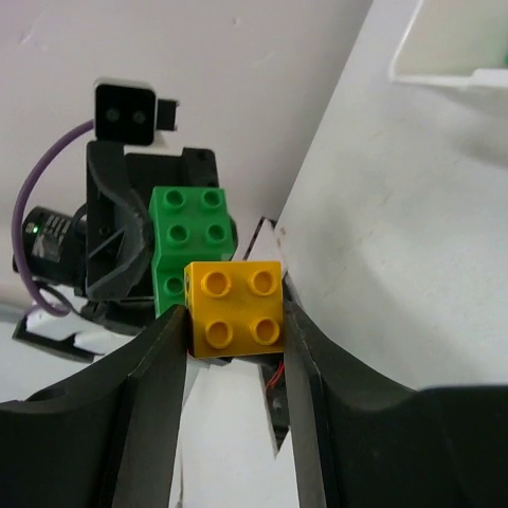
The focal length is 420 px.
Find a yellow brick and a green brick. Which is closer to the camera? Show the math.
Yellow brick: at (234, 296), depth ≈ 13.8 cm
Green brick: at (192, 221), depth ≈ 17.8 cm
Compare the depths: 13.8 < 17.8
Answer: yellow brick
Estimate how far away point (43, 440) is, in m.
0.048
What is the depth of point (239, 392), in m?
0.627
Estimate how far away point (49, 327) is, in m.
0.524
